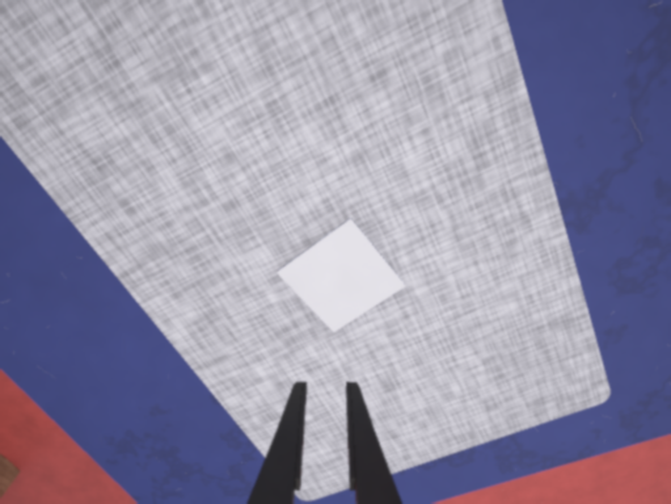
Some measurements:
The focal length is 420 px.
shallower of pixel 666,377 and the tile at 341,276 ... the tile at 341,276
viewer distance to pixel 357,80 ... 21.0 centimeters
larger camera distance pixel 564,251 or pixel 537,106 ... pixel 564,251
